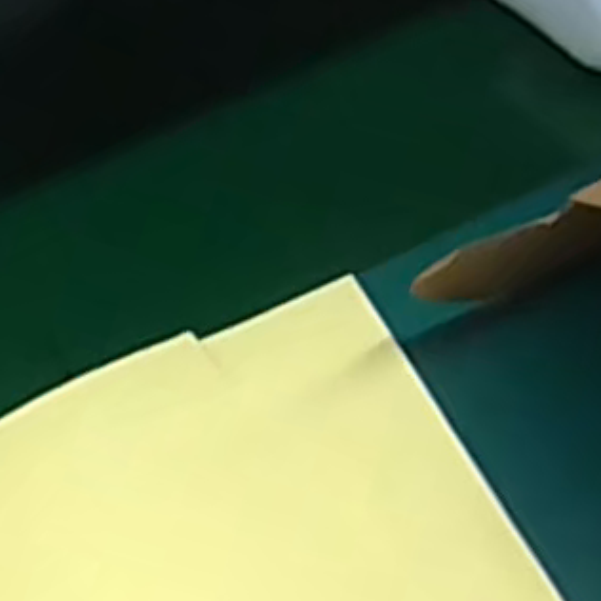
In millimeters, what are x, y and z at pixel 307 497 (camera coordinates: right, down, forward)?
(2, 68, 390)

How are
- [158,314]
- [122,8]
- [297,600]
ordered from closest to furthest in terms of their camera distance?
[297,600]
[158,314]
[122,8]

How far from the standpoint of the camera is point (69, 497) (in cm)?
39.0

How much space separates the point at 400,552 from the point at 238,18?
3.795ft

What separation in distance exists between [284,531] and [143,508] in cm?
4.9

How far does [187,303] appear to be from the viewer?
1.620 feet

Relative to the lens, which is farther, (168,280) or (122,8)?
(122,8)

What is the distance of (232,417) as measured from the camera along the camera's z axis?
411mm

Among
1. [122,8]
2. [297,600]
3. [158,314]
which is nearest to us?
[297,600]

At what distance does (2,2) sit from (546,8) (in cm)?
98.3

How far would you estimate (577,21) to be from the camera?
0.536 metres

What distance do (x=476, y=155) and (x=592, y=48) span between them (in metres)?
0.085

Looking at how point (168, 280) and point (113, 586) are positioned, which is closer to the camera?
point (113, 586)

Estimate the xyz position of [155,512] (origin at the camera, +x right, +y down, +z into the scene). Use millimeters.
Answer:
(-50, 73, 387)

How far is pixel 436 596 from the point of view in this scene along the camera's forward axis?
36.1 cm

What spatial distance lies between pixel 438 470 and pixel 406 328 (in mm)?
67

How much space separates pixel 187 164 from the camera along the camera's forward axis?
50.0 cm

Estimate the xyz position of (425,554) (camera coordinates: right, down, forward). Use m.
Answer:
(0.041, 0.083, 0.371)

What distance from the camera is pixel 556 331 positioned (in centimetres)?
42.4

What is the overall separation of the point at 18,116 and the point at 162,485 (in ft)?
3.792

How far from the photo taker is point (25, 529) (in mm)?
383

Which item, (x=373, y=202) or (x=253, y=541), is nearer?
(x=253, y=541)

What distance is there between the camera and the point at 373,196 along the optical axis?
1.633ft
